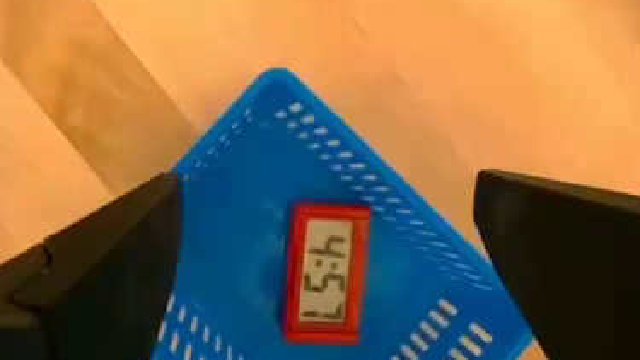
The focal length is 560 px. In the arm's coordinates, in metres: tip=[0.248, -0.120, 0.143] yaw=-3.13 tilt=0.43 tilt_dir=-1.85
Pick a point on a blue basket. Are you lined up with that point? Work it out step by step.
Blue basket: at (280, 156)
Spot straight below the gripper: (264, 161)
Error right in the picture ≈ 0.007 m
Error up in the picture ≈ 0.003 m
Picture right, in the arm's axes = (cos(yaw), sin(yaw)) = (cos(-3.13), sin(-3.13)) = (-1.000, -0.012)
Picture up, in the arm's axes = (-sin(yaw), cos(yaw)) = (0.012, -1.000)
Move = error right × picture right + error up × picture up = 0.007 × (-1.000, -0.012) + 0.003 × (0.012, -1.000) = (-0.007, -0.003) m
New position = tip + move = (0.248, -0.120) + (-0.007, -0.003) = (0.241, -0.123) m
Length of the move = √((-0.007)² + (-0.003)²) = 0.008 m
Lined up (within 0.02 m)? 0.008 < 0.02, so yes
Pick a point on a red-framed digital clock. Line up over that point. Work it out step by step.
Red-framed digital clock: at (330, 226)
Spot straight below the gripper: (264, 161)
Error right in the picture ≈ 0.029 m
Error up in the picture ≈ -0.029 m
Picture right, in the arm's axes = (cos(yaw), sin(yaw)) = (cos(-3.13), sin(-3.13)) = (-1.000, -0.012)
Picture up, in the arm's axes = (-sin(yaw), cos(yaw)) = (0.012, -1.000)
Move = error right × picture right + error up × picture up = 0.029 × (-1.000, -0.012) + (-0.029) × (0.012, -1.000) = (-0.029, 0.029) m
New position = tip + move = (0.248, -0.120) + (-0.029, 0.029) = (0.219, -0.091) m
Length of the move = √((-0.029)² + 0.029²) = 0.041 m
Lined up to begin with (within 0.02 m)? 0.041 ≥ 0.02, so no
